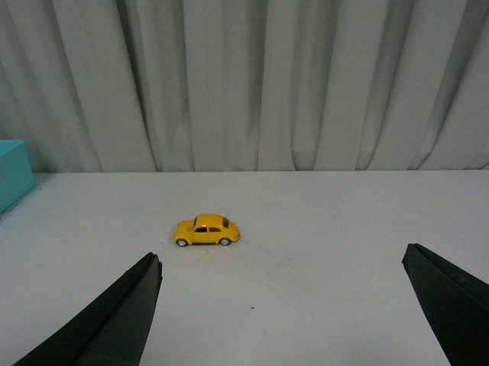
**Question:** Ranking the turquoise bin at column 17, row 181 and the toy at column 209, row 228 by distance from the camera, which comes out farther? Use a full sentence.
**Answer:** Looking at the turquoise bin at column 17, row 181 and the toy at column 209, row 228, the one further back is the turquoise bin.

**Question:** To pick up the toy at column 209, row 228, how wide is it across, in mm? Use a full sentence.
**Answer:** The toy at column 209, row 228 has a width of 45 millimeters.

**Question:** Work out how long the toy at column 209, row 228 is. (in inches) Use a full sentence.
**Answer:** Judging from the image, the toy at column 209, row 228 is about 3.7 inches long.

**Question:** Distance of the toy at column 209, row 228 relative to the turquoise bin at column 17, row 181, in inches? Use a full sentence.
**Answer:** The 3D distance between the turquoise bin at column 17, row 181 and the toy at column 209, row 228 comes to 16.5 inches.

